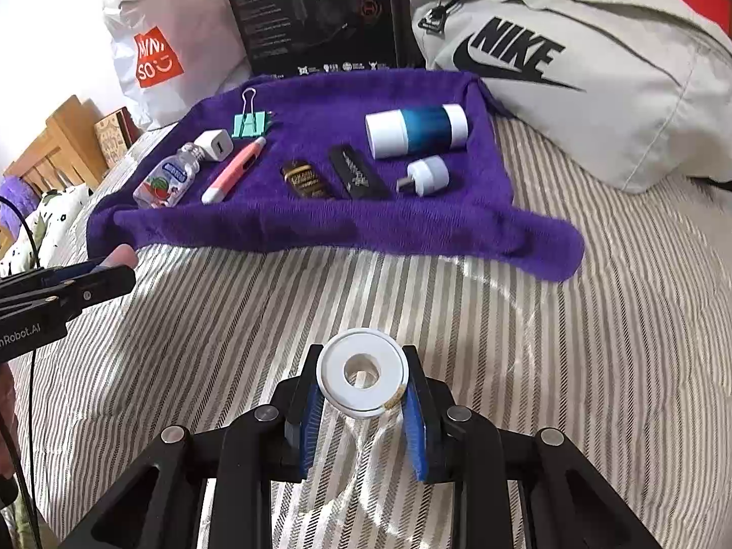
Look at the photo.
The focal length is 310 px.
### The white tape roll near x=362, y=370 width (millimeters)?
about 30 mm

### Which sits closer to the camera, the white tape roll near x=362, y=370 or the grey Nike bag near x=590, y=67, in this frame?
the white tape roll

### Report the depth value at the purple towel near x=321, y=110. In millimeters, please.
about 293 mm

